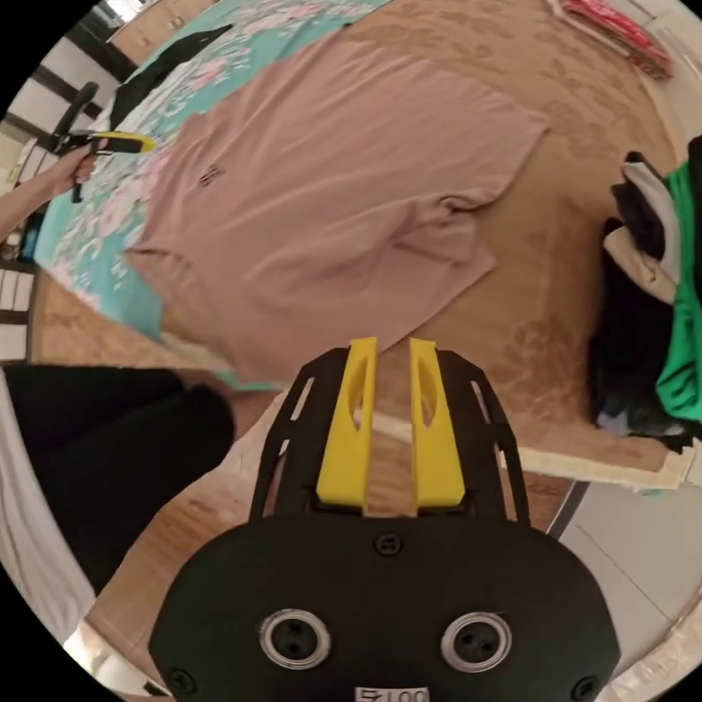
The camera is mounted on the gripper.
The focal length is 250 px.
Please report the distance between the lens and the spot at 255,230. [inches] Leave out the unit.
14.8
I'd like the distance from the camera to the spot at 402,355. [inches] Leave out the unit.
14.0
How far is it from the spot at 255,230 over to the spot at 534,428? [inches] Leave out the unit.
21.9
Tell me the distance from the camera to the spot at 294,359. [inches] Leave out the unit.
14.7
In this picture, how far from the camera is the spot at 258,306? [inches] Leave out the unit.
14.7
Depth of the spot at 339,219 from the viewer? [inches] Leave out the unit.
14.2
